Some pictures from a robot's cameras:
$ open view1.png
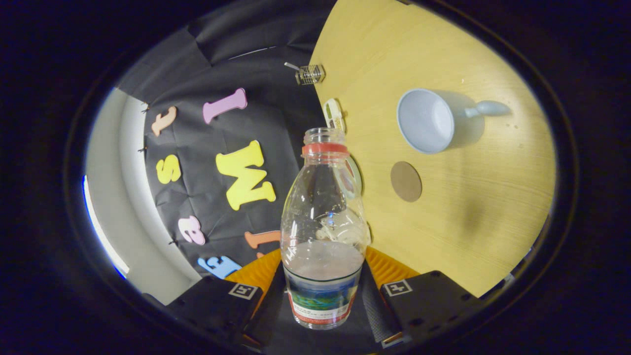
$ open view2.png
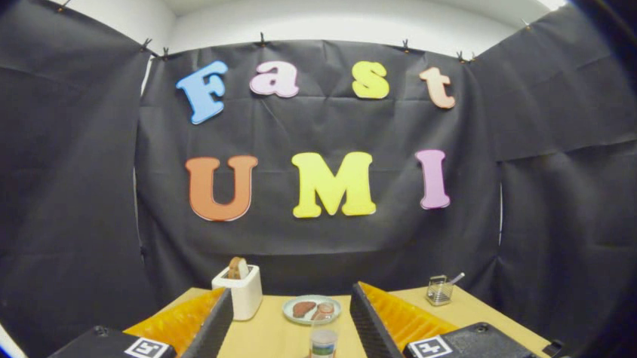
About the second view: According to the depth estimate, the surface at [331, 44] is 117 cm from the camera.
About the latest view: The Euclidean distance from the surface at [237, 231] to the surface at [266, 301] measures 35 cm.
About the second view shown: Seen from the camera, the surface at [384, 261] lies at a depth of 101 cm.
